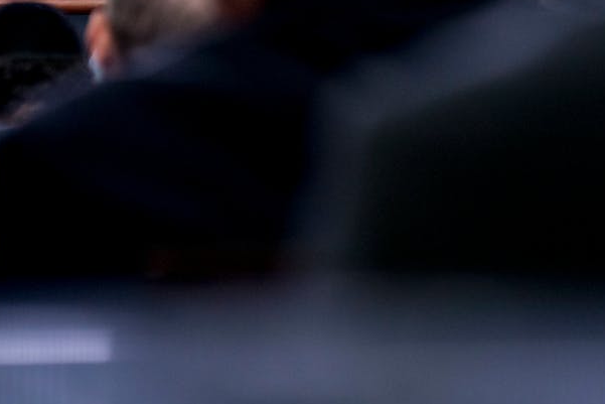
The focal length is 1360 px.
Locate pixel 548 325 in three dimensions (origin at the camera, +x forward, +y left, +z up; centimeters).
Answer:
(25, -4, -2)

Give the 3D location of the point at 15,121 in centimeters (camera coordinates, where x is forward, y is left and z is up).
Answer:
(164, 34, 10)

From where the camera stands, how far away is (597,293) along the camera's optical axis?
10.8 inches

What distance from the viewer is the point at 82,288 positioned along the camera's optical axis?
1.46 ft

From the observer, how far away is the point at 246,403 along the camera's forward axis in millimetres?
233

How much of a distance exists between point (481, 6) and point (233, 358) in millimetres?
644

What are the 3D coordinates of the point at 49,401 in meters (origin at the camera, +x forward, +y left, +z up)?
(0.24, 0.04, -0.03)

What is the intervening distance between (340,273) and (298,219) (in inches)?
18.2

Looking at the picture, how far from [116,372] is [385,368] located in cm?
5

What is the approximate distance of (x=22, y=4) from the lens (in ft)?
6.21

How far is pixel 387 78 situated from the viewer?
0.57 metres

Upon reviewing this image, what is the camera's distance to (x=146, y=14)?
150 centimetres

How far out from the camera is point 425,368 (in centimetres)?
24

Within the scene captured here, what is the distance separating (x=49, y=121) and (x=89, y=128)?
1.0 inches

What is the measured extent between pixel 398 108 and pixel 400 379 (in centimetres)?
15

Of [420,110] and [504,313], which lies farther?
[420,110]

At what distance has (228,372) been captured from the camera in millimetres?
250

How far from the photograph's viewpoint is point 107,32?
159 cm

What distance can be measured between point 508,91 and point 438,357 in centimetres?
13
